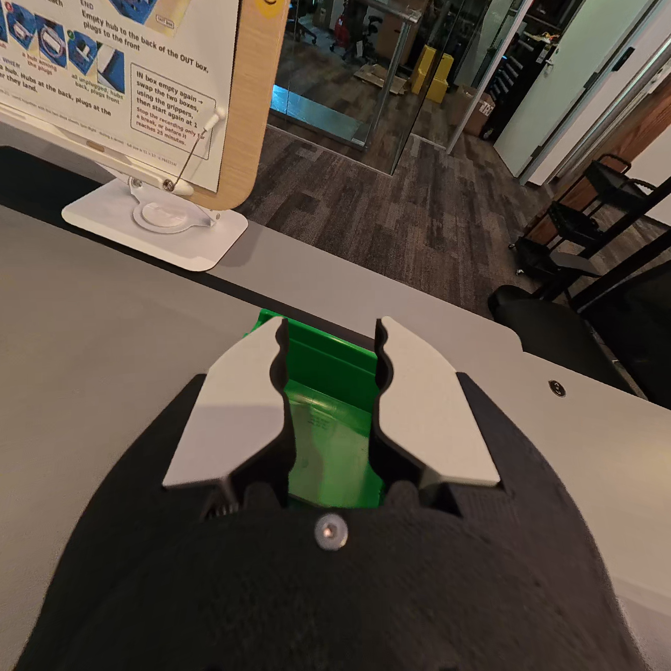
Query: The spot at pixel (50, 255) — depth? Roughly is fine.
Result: 37 centimetres
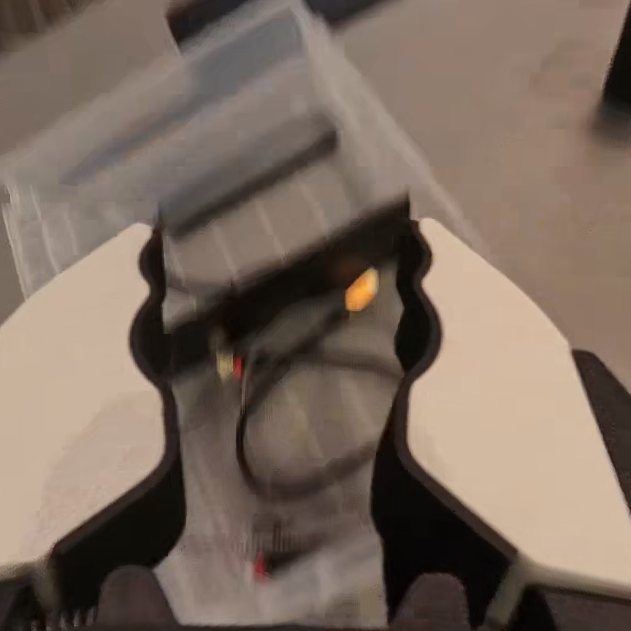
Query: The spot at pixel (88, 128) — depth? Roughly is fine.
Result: 34 centimetres
